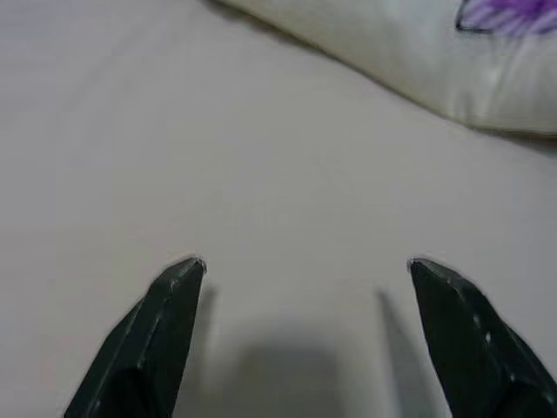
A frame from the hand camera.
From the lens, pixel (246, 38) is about 0.33m away.
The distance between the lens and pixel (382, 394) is 0.14m.
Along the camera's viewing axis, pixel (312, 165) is 0.24m out.
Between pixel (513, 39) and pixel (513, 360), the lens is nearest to pixel (513, 360).
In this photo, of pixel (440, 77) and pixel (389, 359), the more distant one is pixel (440, 77).
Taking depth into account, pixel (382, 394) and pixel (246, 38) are 0.31m apart.
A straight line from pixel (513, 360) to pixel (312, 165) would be 0.18m long.
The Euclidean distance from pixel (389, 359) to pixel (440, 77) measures 0.20m.
